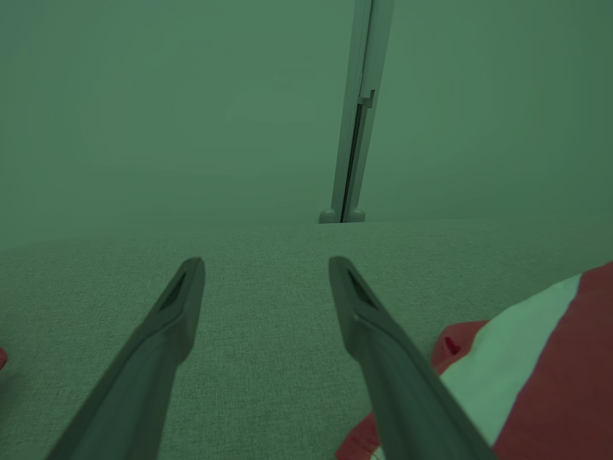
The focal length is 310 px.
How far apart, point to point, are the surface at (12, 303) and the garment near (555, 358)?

approx. 41.4 cm

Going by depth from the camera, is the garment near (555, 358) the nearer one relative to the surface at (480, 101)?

yep

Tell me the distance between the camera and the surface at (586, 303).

approx. 21.4 cm

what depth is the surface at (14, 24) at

approx. 47.7 cm

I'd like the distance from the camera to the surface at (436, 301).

approx. 28.7 cm

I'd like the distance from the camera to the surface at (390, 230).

approx. 42.0 cm

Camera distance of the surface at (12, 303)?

approx. 25.3 cm

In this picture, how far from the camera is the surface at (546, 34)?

approx. 66.4 cm

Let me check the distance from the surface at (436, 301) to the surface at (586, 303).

approx. 10.1 cm

